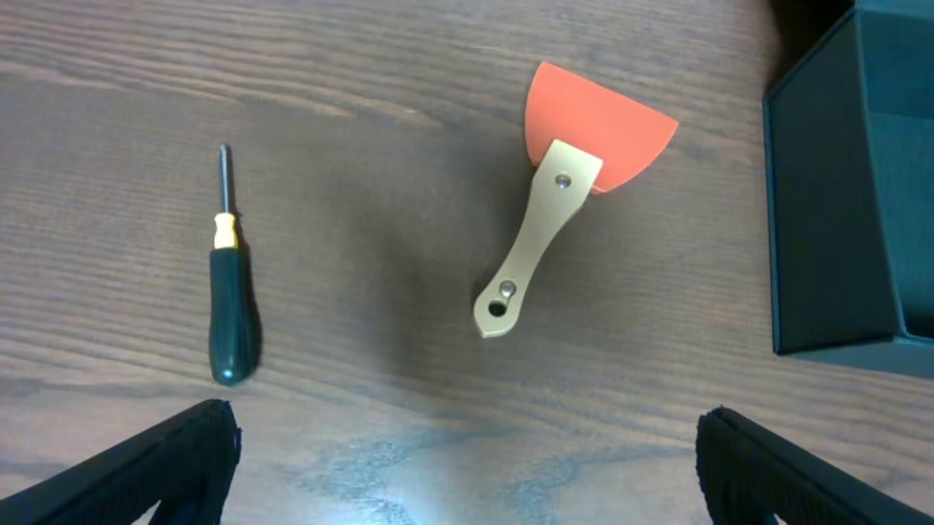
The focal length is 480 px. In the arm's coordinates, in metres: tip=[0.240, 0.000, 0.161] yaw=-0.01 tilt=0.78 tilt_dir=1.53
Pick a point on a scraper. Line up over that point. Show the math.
Scraper: at (599, 136)
Spot straight below the gripper: (456, 425)
Error right in the image ≈ 0.087 m
Error up in the image ≈ 0.175 m
Image right, in the arm's axes = (cos(yaw), sin(yaw)) = (cos(-0.01), sin(-0.01)) = (1.000, -0.010)
Image up, in the arm's axes = (-sin(yaw), cos(yaw)) = (0.010, 1.000)
Move = error right · image right + error up · image up = 0.087 · (1.000, -0.010) + 0.175 · (0.010, 1.000) = (0.089, 0.174) m
Goal = tip + move = (0.240, 0.000) + (0.089, 0.174) = (0.329, 0.174) m
Length of the move = √(0.089² + 0.174²) = 0.195 m
Already lined up (within 0.02 m)? 0.195 ≥ 0.02, so no
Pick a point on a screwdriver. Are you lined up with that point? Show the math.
Screwdriver: at (231, 336)
Spot straight below the gripper: (456, 425)
Error right in the image ≈ -0.121 m
Error up in the image ≈ 0.044 m
Image right, in the arm's axes = (cos(yaw), sin(yaw)) = (cos(-0.01), sin(-0.01)) = (1.000, -0.010)
Image up, in the arm's axes = (-sin(yaw), cos(yaw)) = (0.010, 1.000)
Move = error right · image right + error up · image up = -0.121 · (1.000, -0.010) + 0.044 · (0.010, 1.000) = (-0.121, 0.045) m
Goal = tip + move = (0.240, 0.000) + (-0.121, 0.045) = (0.119, 0.045) m
Length of the move = √((-0.121)² + 0.045²) = 0.129 m
Lined up (within 0.02 m)? 0.129 ≥ 0.02, so no
